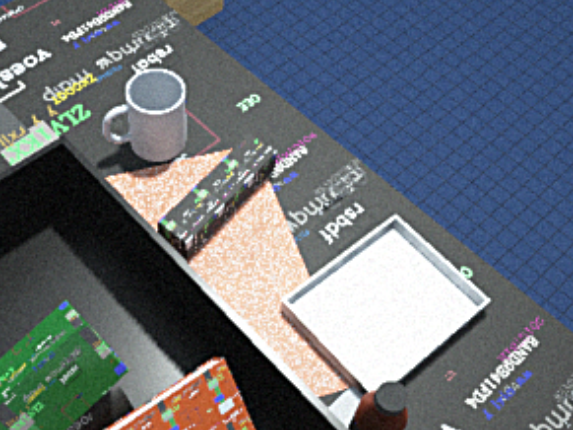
Query: What's the camera's distance to the bottle at [381, 419]? Tell me briefly.
Result: Its depth is about 31.0in.
Query: Tell me how far into the scene the tray at [384, 306] sits, measured from the camera. Tell me briefly.
Result: Close to 39.1in.
Query: Distance, the box at [12, 413] to point [215, 417]? Tell me briefly.
Result: Around 7.2in, point to point.
Query: Determine whether point [87, 77] is positioned at a distance of less than 95in from the camera.
Result: yes
Query: What's the 3D distance the tray at [384, 306] to the bottle at [381, 419]? Tell me briefly.
Result: That's roughly 8.8in.
Query: Estimate the distance from the camera to point [201, 202]. Tell me briefly.
Result: It's about 39.6in away.
Query: Who's farther from the camera here, point [34, 411] or point [205, 237]? Tell me briefly.
Result: Point [205, 237] is further.
